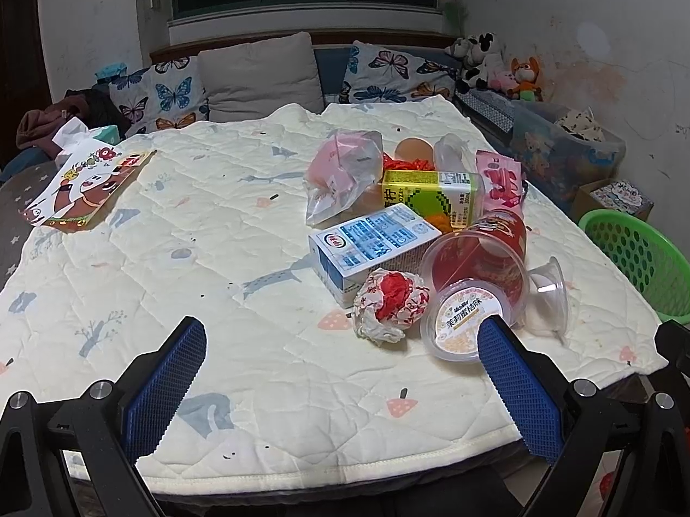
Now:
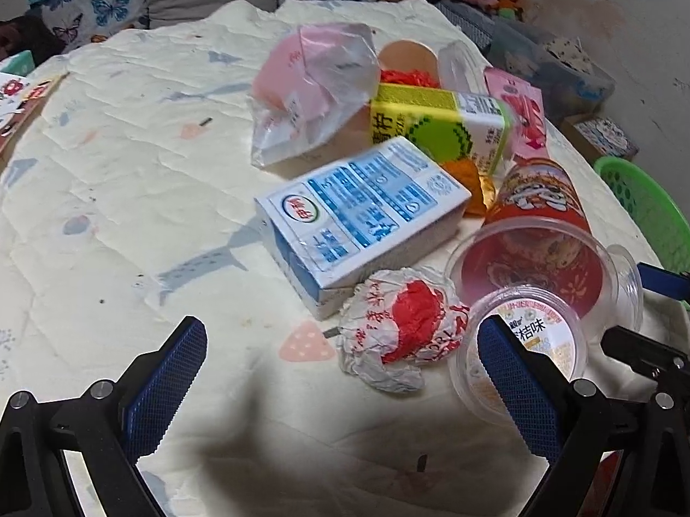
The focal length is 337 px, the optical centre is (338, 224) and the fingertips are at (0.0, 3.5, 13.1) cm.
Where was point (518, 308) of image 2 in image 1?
[467, 294]
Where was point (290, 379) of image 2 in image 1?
[322, 339]
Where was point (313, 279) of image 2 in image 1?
[339, 273]
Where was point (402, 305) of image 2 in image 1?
[385, 282]
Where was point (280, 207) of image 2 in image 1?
[323, 240]
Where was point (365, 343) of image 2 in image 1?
[365, 303]
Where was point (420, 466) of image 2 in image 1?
[402, 395]
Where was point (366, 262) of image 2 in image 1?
[370, 267]
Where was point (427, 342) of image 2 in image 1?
[402, 305]
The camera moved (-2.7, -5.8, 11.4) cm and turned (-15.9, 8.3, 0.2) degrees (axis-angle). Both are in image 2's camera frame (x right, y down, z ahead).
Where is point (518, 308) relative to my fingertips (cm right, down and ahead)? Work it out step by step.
In image 1: (467, 294)
Lens distortion: significant, but it mostly cancels in the depth
With the camera's turn undone = (467, 294) rotated by (15.9, -8.3, -0.2) degrees = (412, 198)
Disparity in y = 198 - 308 = -110 px
Pixels from centre = 198 - 224 = -26 px
Depth = (focal length * move down - pixels from centre * move ahead) / disparity = (337 * (-5.8) - (-26) * 11.4) / (-110) = (-1954.6 - (-296.4)) / (-110) = -1658.2 / (-110) = 15.1 cm
Right of the camera ~ 9.3 cm
Down from the camera ~ 4.3 cm
From the fingertips = (right, down, depth) - fingertips = (9.3, 4.3, 15.1) - (0.0, 3.5, 13.1) = (9.3, 0.8, 2.0) cm
Between the fingers? no
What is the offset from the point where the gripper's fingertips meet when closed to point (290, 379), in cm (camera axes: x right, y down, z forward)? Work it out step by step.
In image 1: (322, 339)
Lens distortion: significant, but it mostly cancels in the depth
With the camera's turn undone = (322, 339) rotated by (15.9, -8.3, -0.2) degrees = (274, 242)
Disparity in y = 242 - 379 = -137 px
Pixels from centre = 242 - 224 = 18 px
Depth = (focal length * move down - pixels from centre * move ahead) / disparity = (337 * (-5.8) - 18 * 11.4) / (-137) = (-1954.6 - 205.2) / (-137) = -2159.8 / (-137) = 15.8 cm
Right of the camera ~ -2.5 cm
Down from the camera ~ 8.0 cm
From the fingertips = (right, down, depth) - fingertips = (-2.5, 8.0, 15.8) - (0.0, 3.5, 13.1) = (-2.5, 4.5, 2.7) cm
Between the fingers? no
